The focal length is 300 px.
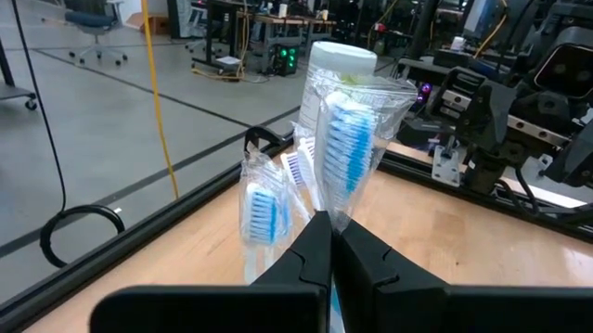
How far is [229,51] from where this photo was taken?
4.623 meters

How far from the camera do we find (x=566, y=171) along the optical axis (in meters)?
0.224

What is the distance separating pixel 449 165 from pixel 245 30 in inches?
173.72

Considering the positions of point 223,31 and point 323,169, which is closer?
point 323,169

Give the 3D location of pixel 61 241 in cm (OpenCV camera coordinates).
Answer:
(-104.6, 33.5, 133.0)

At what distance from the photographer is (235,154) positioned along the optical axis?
2329 mm

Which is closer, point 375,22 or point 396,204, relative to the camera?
point 396,204

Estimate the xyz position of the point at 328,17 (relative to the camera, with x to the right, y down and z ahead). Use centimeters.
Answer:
(53.2, -251.8, 504.7)

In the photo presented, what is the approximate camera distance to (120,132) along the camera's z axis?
7.729 feet

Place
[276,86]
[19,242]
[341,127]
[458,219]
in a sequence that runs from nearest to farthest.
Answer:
[341,127] < [458,219] < [19,242] < [276,86]

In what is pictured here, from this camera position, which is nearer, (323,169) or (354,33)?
(323,169)

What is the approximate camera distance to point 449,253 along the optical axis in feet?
1.319

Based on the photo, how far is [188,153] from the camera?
7.329 feet

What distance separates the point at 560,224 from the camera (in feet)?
1.590

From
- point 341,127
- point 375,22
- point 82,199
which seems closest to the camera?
point 341,127

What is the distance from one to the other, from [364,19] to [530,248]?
5.428 m

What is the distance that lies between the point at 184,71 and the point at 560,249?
172.98 inches

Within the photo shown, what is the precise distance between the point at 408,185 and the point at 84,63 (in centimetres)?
450.0

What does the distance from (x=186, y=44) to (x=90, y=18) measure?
1703 millimetres

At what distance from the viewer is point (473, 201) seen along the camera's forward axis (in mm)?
529

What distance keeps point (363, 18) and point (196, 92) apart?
3.255m

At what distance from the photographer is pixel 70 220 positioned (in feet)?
4.658

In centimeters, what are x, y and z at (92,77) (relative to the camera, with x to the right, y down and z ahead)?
(-228.4, -99.7, 335.1)
